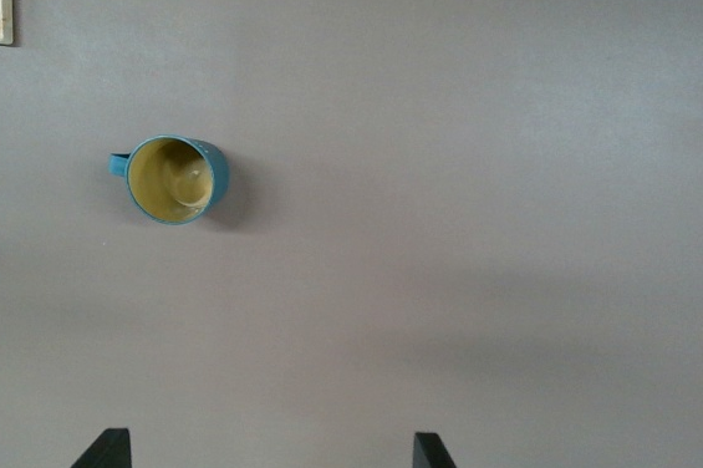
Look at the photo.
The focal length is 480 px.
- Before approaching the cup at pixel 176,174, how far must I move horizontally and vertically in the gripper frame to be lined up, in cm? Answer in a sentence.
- The in-plane displacement from the gripper axis to the cup at pixel 176,174 amounts to 13.1 cm to the left and 11.8 cm up.
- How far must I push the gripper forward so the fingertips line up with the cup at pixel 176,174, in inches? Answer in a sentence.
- The approach depth from the fingertips to the cup at pixel 176,174 is about 15.2 in.
